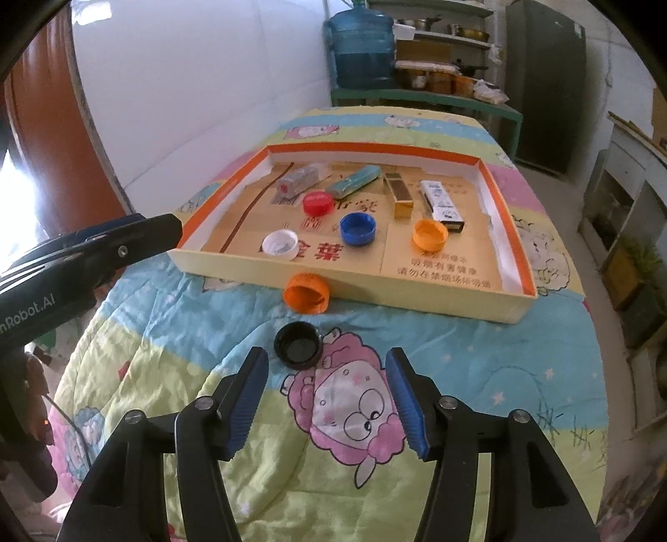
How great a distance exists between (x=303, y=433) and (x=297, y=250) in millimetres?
140

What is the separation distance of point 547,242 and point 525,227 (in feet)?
0.101

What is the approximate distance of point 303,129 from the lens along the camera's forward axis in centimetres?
47.6

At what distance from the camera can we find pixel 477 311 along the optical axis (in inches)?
5.97

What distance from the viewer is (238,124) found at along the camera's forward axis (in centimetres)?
40.1

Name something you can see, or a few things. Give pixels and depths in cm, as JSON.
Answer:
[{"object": "orange cap", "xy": [307, 293], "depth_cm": 17.4}, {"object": "black cap", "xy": [297, 345], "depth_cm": 15.7}, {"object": "gold box", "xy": [402, 194], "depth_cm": 22.3}, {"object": "shallow cardboard tray", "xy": [517, 309], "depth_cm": 13.8}]

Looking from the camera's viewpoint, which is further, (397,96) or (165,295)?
(397,96)

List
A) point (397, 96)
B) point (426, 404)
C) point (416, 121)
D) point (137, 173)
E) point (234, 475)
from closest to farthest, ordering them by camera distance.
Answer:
point (426, 404), point (234, 475), point (137, 173), point (416, 121), point (397, 96)

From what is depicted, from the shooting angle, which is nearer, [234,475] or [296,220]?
[234,475]

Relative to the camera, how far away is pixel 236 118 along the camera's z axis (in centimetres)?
39.0

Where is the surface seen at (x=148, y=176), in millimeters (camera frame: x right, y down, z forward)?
(-237, -144, 255)

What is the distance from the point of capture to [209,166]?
363 mm

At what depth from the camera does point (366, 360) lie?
152mm

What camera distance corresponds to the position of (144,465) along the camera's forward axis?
45mm

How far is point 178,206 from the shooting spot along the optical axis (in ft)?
1.047

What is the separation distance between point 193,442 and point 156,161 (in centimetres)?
35.4

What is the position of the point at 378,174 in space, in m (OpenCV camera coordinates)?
(0.061, -0.135, 0.289)

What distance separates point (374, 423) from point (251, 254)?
0.559 feet
